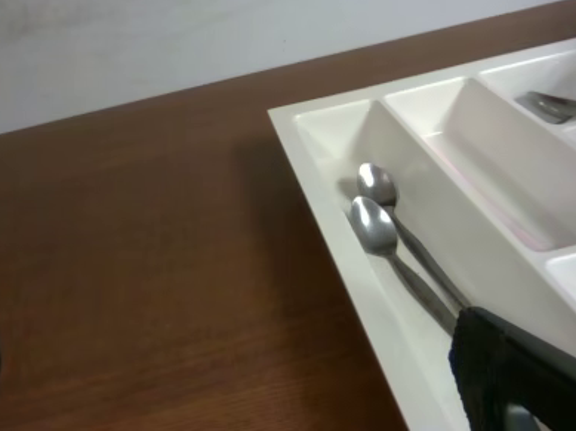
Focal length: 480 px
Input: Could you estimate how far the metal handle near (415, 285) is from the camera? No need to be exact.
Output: 30 centimeters
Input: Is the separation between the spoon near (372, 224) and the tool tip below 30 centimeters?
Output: Yes
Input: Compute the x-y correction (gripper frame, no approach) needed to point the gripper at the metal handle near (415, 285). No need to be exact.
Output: Right by 12 centimeters / down by 13 centimeters
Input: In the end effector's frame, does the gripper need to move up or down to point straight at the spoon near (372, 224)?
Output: Down
